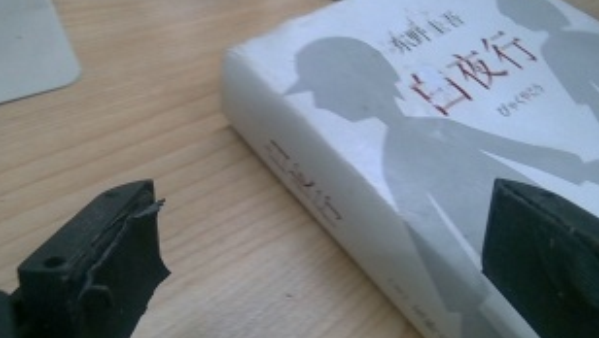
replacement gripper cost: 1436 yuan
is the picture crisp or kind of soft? kind of soft and grainy
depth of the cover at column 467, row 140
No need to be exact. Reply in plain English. Looks like 0.14 metres.
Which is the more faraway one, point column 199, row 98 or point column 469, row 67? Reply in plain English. Point column 199, row 98, I'd say.
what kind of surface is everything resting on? a light wooden table
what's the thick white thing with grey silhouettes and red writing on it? a book
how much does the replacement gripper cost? 1436 yuan
